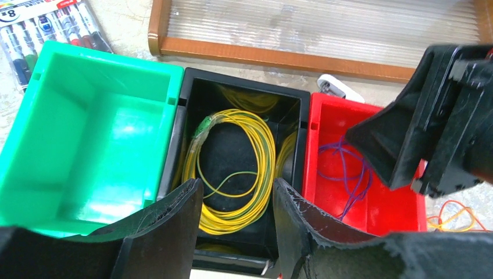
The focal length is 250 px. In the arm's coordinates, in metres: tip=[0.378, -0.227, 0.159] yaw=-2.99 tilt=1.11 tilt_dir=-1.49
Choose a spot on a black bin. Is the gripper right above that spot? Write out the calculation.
Black bin: pixel (240, 252)
Where the gripper would land: (226, 197)
Gap right in the picture ≈ 0.013 m
Gap up in the picture ≈ -0.053 m
Picture right, in the arm's axes = (cos(yaw), sin(yaw)) = (cos(-2.99), sin(-2.99)) = (-0.989, -0.151)
Picture up, in the arm's axes = (-sin(yaw), cos(yaw)) = (0.151, -0.989)
Move = gap right * picture right + gap up * picture up = 0.013 * (-0.989, -0.151) + (-0.053) * (0.151, -0.989) = (-0.021, 0.050) m
Goal = tip + move = (0.378, -0.227) + (-0.021, 0.050) = (0.357, -0.177) m
Distance to move = sqrt((-0.021)^2 + 0.050^2) = 0.054 m
Lined up (within 0.02 m)? 0.054 >= 0.02, so no
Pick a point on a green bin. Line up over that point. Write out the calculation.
Green bin: pixel (82, 156)
Where the gripper would land: (226, 197)
Gap right in the picture ≈ -0.156 m
Gap up in the picture ≈ 0.041 m
Picture right, in the arm's axes = (cos(yaw), sin(yaw)) = (cos(-2.99), sin(-2.99)) = (-0.989, -0.151)
Picture up, in the arm's axes = (-sin(yaw), cos(yaw)) = (0.151, -0.989)
Move = gap right * picture right + gap up * picture up = -0.156 * (-0.989, -0.151) + 0.041 * (0.151, -0.989) = (0.160, -0.017) m
Goal = tip + move = (0.378, -0.227) + (0.160, -0.017) = (0.538, -0.244) m
Distance to move = sqrt(0.160^2 + (-0.017)^2) = 0.161 m
Lined up before moving (within 0.02 m)? 0.161 >= 0.02, so no
